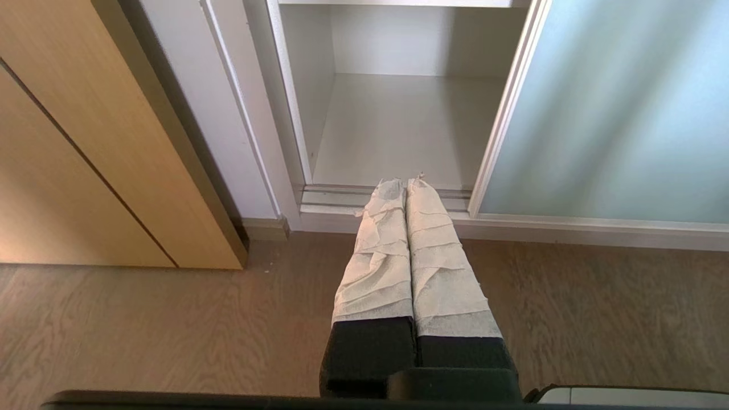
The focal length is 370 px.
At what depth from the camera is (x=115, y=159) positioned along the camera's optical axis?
0.524 meters

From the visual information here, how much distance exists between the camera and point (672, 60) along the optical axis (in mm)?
536

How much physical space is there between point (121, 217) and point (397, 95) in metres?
0.791

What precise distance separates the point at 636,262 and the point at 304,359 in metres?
0.769

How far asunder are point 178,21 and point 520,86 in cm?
49.2

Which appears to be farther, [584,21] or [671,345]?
[671,345]

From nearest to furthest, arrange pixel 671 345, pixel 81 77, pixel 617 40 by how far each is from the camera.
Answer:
pixel 81 77 < pixel 617 40 < pixel 671 345

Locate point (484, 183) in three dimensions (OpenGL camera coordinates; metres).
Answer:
(0.241, 0.054, -0.762)

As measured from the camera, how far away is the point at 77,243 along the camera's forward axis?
73.7 centimetres

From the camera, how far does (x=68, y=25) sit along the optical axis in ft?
1.205

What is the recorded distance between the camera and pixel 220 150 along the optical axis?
2.141 ft

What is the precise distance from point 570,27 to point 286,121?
48.5cm

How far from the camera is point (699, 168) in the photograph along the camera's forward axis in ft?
2.348

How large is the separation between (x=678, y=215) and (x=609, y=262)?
0.174 metres

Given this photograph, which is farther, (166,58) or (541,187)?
(541,187)

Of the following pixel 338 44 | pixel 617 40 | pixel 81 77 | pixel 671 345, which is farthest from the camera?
pixel 338 44

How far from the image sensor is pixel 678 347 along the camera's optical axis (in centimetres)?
73.3

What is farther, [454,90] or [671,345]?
[454,90]

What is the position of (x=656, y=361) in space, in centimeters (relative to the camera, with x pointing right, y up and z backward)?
(56.4, -29.7, -71.8)

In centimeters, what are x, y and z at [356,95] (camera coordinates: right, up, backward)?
(-3.1, 34.4, -112.3)

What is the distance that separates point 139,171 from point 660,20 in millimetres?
754

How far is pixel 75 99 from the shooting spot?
441mm

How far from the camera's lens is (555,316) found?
77.5cm
